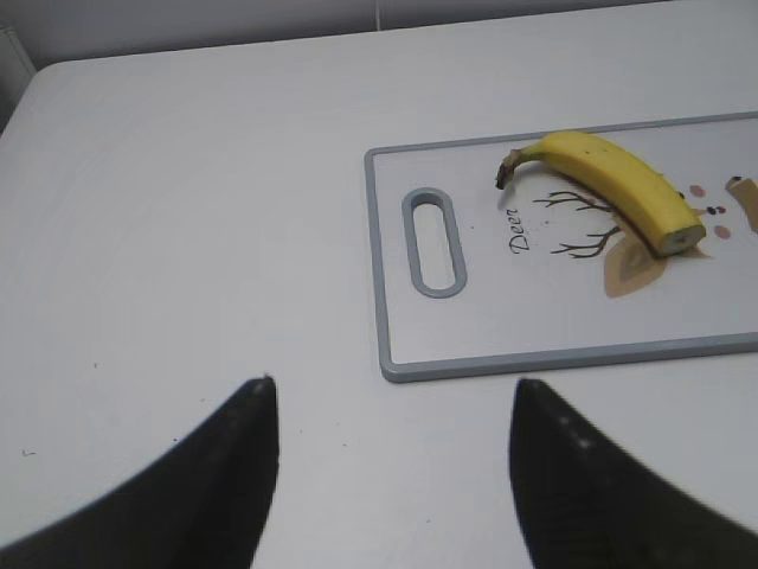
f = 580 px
<question>Is the board located at (558, 351) positioned less than 100mm from the arm's fingertips? Answer yes or no.</question>
<answer>No.</answer>
